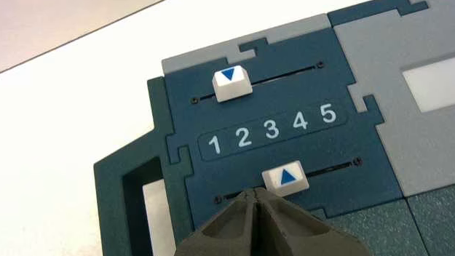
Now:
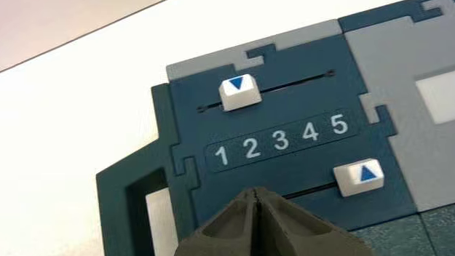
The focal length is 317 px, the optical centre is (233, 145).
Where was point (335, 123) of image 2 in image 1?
[324, 112]
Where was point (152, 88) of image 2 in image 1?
[148, 81]
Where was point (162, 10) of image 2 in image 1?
[160, 10]
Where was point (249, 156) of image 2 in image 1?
[241, 144]
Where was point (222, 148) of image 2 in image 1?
[215, 137]
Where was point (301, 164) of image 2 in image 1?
[292, 151]
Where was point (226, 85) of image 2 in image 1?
[218, 76]
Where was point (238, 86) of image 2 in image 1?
[230, 77]
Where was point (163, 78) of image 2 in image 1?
[159, 72]
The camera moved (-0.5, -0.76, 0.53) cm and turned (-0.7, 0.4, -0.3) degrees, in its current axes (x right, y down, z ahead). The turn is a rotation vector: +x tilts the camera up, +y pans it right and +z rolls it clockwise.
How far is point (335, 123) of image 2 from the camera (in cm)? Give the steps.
Match in image 1: (324, 112)
Lens distortion: small
With the camera's turn undone = (324, 112) rotated by (0.7, -0.4, 0.3) degrees = (322, 109)
Disparity in y = 109 − 123 = -14 px
Pixels from centre = 109 − 145 = -36 px
Depth = (focal length × move down − pixels from centre × move ahead) ÷ disparity = (317 × (-0.76) − (-36) × 0.53) ÷ (-14) = (-240.92 − (-19.08)) ÷ (-14) = -221.84 ÷ (-14) = 15.8 cm
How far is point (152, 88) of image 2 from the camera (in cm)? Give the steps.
Match in image 1: (148, 81)
Lens distortion: small
With the camera's turn undone = (148, 81) rotated by (0.7, -0.4, 0.3) degrees = (146, 76)
Disparity in y = 76 − 88 = -12 px
Pixels from centre = 76 − 145 = -69 px
Depth = (focal length × move down − pixels from centre × move ahead) ÷ disparity = (317 × (-0.76) − (-69) × 0.53) ÷ (-12) = (-240.92 − (-36.57)) ÷ (-12) = -204.35 ÷ (-12) = 17.0 cm
